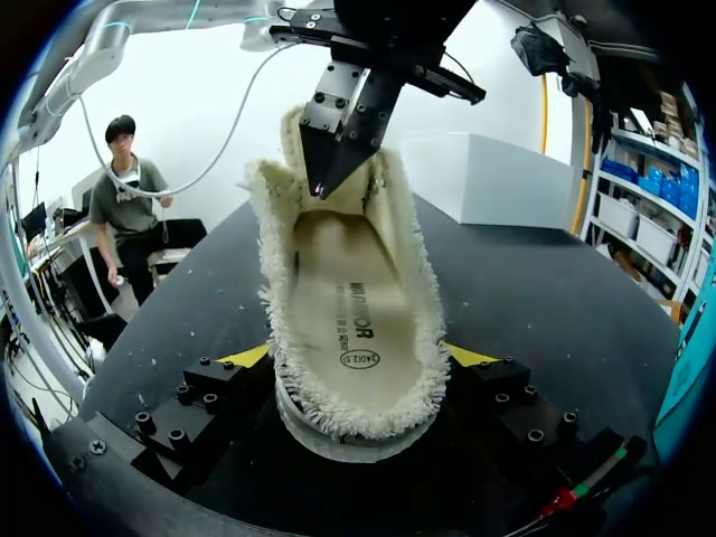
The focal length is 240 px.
camera-to-surface at (197, 322) distance (metres)	0.143
deeper of the surface at (258, 256) and the surface at (396, 434)	surface at (258, 256)
the surface at (197, 322)–the surface at (432, 152) distance (metres)	0.453
which farther the surface at (471, 119) vs the surface at (432, 152)	surface at (471, 119)
closer to camera (the surface at (534, 112) vs the surface at (518, 290))	surface at (518, 290)
the surface at (518, 290) / the surface at (534, 112) distance (metres)	2.004
